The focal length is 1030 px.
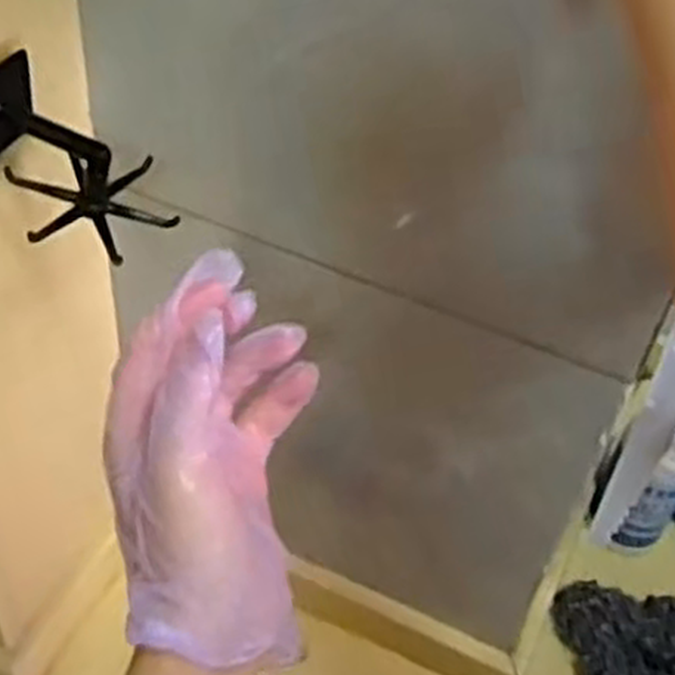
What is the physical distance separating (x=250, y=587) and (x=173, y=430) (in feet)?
0.20

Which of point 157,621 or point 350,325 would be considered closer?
point 157,621

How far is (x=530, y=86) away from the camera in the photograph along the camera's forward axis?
458 mm

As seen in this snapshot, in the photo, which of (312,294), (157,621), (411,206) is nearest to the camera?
(157,621)

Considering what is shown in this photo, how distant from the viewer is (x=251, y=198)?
1.944 feet

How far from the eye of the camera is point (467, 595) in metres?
0.84

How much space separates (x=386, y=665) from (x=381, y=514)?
0.12 m

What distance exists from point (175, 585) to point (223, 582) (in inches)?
0.66

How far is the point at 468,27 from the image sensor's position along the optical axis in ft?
1.49

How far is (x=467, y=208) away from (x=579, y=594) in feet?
1.47

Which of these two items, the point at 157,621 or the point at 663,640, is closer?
the point at 157,621

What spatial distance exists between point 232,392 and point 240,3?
8.13 inches

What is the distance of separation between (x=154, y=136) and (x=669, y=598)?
55.7cm

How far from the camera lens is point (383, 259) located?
0.57 m

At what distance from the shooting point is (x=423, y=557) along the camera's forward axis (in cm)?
83.8

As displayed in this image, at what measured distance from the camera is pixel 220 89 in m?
0.55

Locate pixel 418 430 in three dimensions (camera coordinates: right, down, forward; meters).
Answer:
(0.065, 0.075, 0.825)

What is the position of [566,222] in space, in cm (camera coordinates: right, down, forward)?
(11.1, -5.6, 50.3)

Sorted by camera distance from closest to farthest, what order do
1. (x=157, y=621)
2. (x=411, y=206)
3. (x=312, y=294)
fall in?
1. (x=157, y=621)
2. (x=411, y=206)
3. (x=312, y=294)

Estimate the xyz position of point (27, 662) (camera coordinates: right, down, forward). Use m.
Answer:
(-0.233, 0.244, 0.768)

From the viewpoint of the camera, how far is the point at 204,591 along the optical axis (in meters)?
0.35

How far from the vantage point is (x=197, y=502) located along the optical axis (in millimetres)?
353

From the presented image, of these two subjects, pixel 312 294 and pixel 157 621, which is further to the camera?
pixel 312 294
